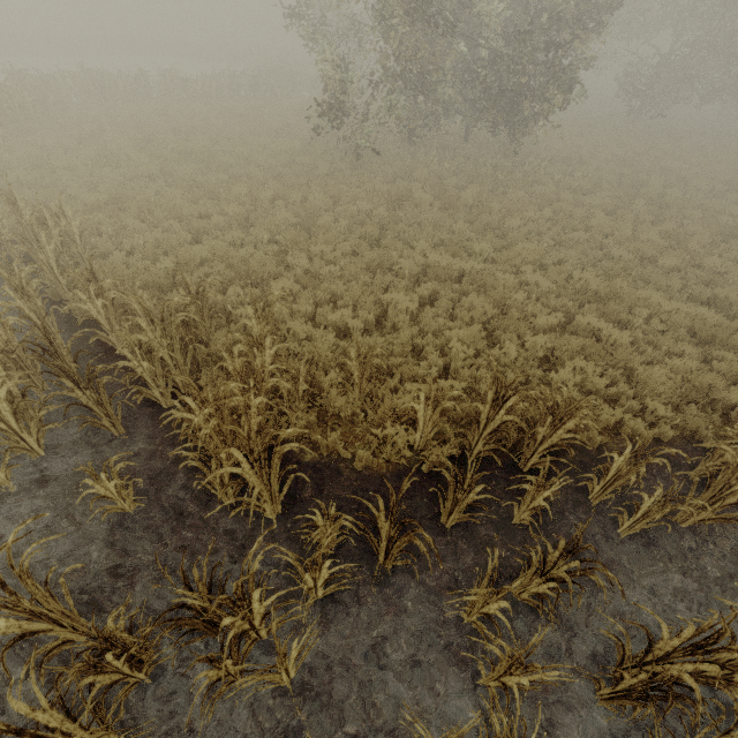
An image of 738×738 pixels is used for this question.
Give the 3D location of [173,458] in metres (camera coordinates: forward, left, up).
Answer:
(5.54, 2.93, -1.34)

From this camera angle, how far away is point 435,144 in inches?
749

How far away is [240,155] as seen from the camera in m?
16.7

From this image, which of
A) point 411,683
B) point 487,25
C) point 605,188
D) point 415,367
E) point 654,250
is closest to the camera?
point 411,683

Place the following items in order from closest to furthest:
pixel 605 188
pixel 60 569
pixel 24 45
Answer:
pixel 60 569 → pixel 605 188 → pixel 24 45

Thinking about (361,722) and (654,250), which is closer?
(361,722)

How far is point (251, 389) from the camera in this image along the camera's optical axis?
4.50 meters

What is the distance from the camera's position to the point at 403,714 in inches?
144

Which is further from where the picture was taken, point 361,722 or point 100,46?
point 100,46

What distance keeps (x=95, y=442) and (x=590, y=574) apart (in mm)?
6781

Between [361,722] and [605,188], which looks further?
[605,188]

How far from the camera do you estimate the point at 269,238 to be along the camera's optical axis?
1066 centimetres

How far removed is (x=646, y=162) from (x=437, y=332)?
2100 cm

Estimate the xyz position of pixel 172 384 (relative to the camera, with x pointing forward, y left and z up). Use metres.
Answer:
(6.17, 3.29, -0.26)

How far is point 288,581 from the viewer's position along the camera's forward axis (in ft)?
14.6

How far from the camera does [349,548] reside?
4.76 metres

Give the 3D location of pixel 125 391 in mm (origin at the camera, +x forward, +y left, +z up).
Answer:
(6418, 4242, -391)

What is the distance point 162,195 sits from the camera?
41.2ft

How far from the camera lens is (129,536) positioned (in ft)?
15.4

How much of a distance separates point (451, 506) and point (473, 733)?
211cm

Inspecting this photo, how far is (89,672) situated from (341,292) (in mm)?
7291

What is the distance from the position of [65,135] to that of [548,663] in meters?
24.6
